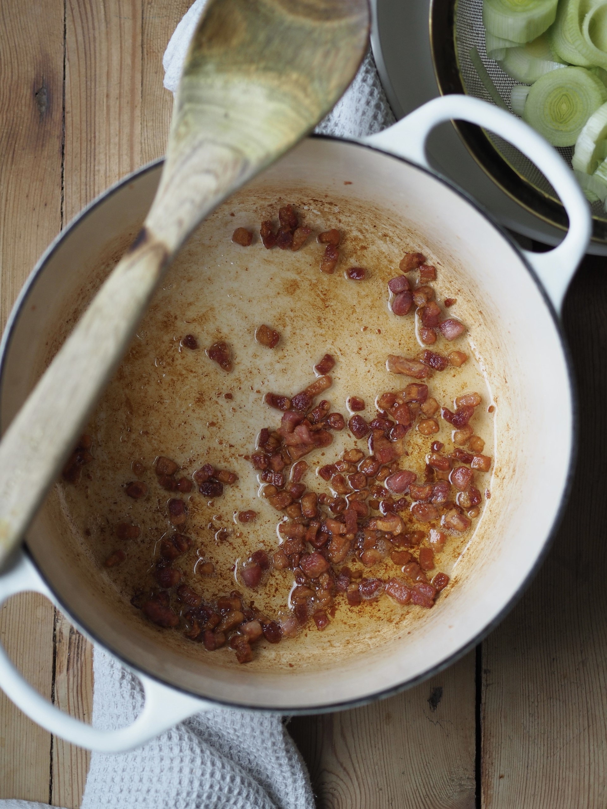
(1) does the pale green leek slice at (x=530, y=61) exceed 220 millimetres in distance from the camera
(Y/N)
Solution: Y
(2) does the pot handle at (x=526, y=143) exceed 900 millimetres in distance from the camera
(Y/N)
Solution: N
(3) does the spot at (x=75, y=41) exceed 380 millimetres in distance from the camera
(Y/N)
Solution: Y
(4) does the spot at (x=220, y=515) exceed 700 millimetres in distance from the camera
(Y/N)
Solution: N
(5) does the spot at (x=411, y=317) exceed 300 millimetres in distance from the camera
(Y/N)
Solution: Y
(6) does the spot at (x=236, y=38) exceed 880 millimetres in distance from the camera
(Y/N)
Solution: N
